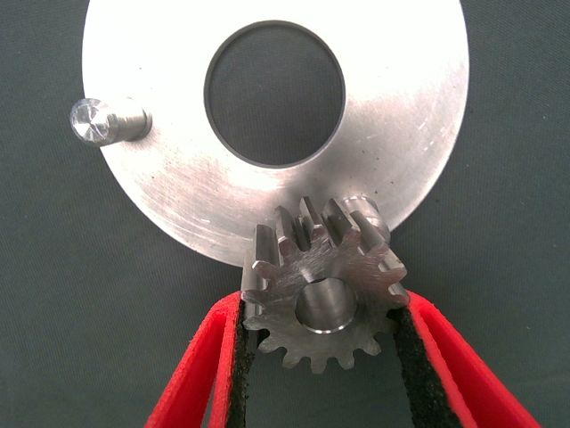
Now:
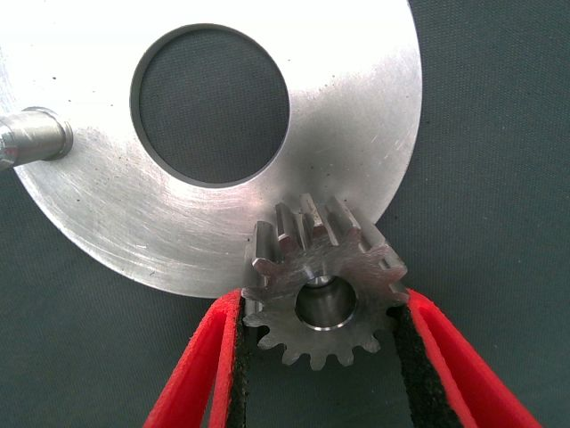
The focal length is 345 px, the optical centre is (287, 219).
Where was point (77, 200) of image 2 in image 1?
[152, 177]
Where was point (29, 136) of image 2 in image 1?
[125, 119]
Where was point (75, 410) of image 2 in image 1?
[135, 369]
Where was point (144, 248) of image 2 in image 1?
[208, 222]
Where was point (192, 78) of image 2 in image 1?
[258, 69]
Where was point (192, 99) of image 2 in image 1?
[257, 88]
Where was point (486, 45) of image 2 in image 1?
[531, 39]
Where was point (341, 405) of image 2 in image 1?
[377, 377]
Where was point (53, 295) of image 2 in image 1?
[123, 263]
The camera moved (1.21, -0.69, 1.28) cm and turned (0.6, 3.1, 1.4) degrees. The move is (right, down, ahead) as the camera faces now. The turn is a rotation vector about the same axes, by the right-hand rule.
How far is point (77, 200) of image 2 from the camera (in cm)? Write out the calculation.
Same point in image 1: (152, 177)
Lens distortion: small
Corrected for the turn = (152, 177) rotated by (-0.6, -3.1, -1.4) degrees = (129, 183)
Shift in x = 129 - 77 = 52 px
Pixels from centre = 129 - 287 = -158 px
Depth = (focal length * move right - pixels from centre * move ahead) / shift = (345 * 1.21 - (-158) * 1.28) / 52 = (417.45 - (-202.24)) / 52 = 619.69 / 52 = 11.9 cm
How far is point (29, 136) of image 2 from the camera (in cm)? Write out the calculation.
Same point in image 1: (125, 119)
Lens distortion: small
Corrected for the turn = (125, 119) rotated by (-0.6, -3.1, -1.4) degrees = (100, 125)
Shift in x = 100 - 29 = 71 px
Pixels from centre = 100 - 287 = -187 px
Depth = (focal length * move right - pixels from centre * move ahead) / shift = (345 * 1.21 - (-187) * 1.28) / 71 = (417.45 - (-239.36)) / 71 = 656.81 / 71 = 9.3 cm
